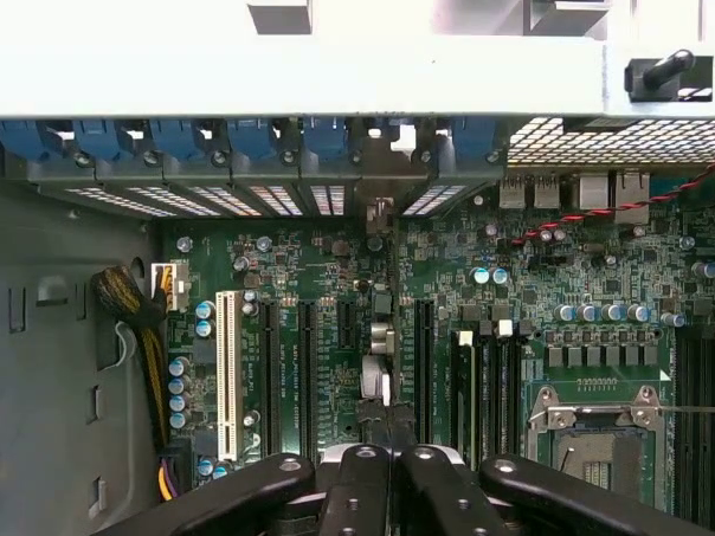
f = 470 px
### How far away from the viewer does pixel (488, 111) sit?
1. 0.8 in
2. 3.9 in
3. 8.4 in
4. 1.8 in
2

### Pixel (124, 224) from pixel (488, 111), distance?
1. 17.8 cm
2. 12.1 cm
1

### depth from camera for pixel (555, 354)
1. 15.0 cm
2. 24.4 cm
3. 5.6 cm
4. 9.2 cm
2

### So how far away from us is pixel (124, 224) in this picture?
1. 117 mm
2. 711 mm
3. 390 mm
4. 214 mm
4

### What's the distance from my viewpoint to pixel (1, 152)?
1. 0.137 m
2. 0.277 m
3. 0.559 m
1

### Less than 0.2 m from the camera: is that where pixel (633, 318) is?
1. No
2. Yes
1

